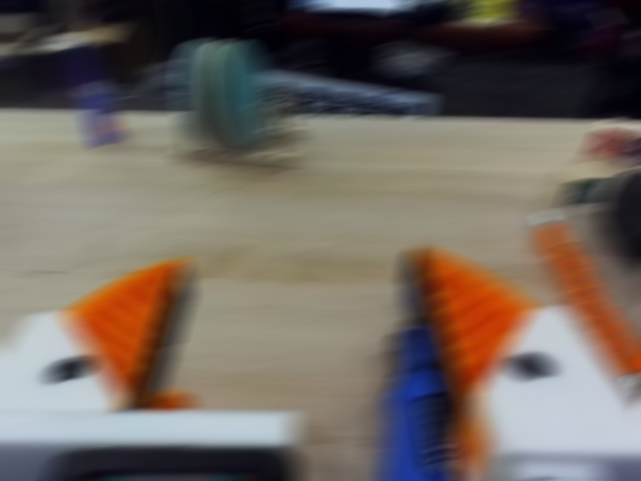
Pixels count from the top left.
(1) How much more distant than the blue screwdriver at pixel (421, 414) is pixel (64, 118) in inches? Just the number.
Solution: 14.0
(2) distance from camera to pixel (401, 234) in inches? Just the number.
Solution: 18.2
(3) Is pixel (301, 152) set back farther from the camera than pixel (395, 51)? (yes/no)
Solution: no
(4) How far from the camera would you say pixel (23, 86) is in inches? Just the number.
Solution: 118.0
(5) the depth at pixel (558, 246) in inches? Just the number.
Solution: 17.3
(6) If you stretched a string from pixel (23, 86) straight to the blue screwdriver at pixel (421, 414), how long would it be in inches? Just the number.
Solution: 139.1
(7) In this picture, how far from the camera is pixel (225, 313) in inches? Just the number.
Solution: 14.9
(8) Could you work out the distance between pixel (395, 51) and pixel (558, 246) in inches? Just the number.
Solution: 112.5
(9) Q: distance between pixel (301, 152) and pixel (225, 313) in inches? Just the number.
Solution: 10.1
